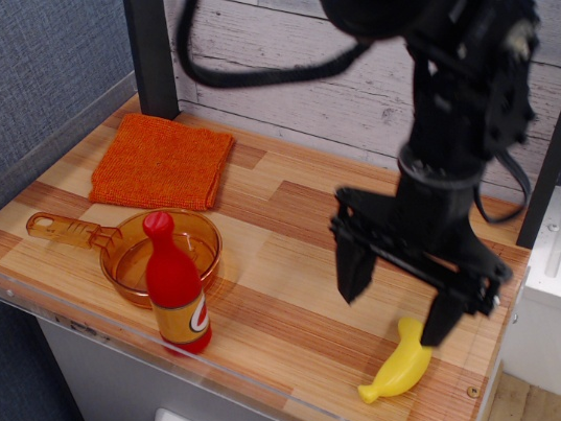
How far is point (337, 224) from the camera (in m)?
0.366
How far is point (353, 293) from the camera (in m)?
0.383
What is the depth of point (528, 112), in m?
0.288
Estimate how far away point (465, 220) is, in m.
0.345
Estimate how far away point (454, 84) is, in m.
0.292
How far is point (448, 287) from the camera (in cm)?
33.1
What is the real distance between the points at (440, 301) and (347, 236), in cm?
6.1
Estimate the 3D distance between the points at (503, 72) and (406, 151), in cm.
6.6
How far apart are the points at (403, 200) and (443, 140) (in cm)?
4.2
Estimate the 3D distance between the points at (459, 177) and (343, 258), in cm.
9.1
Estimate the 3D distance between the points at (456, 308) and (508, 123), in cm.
10.0
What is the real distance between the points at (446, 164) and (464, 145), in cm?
1.2
